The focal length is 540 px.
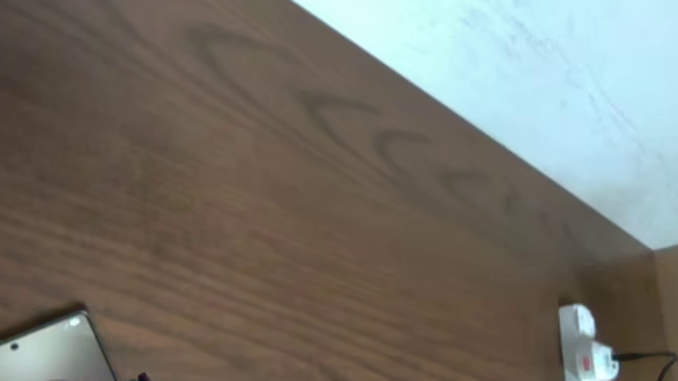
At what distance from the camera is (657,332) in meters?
0.956

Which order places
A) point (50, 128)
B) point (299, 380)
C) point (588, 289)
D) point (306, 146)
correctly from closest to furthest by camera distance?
point (50, 128) → point (299, 380) → point (306, 146) → point (588, 289)

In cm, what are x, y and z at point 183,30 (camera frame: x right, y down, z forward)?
(-12.2, -12.7, 45.3)

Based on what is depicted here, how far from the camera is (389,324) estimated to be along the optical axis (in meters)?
0.499

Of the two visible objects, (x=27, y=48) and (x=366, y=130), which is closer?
(x=27, y=48)

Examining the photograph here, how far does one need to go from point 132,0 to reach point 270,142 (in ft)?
0.477

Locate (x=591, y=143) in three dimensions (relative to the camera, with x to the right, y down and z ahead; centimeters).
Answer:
(36.4, -6.8, 73.6)

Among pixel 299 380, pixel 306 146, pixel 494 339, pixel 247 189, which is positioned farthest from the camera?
pixel 494 339

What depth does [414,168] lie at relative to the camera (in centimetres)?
59.9

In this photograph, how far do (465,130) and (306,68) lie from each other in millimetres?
258

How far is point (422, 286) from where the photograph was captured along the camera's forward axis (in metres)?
0.545

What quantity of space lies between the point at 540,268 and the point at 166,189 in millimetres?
533

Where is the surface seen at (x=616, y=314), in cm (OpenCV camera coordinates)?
(47.6, 21.2, 85.2)

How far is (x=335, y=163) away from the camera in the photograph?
518 mm

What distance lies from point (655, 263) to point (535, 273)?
1.748ft

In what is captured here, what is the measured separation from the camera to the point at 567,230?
2.682 feet

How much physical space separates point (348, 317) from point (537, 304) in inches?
13.47

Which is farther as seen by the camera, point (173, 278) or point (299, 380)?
point (299, 380)

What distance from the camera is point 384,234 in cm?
53.3

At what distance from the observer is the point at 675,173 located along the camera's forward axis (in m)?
0.789

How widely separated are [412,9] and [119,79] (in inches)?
11.40

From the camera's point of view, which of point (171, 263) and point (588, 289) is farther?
point (588, 289)

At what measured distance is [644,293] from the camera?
0.970 meters
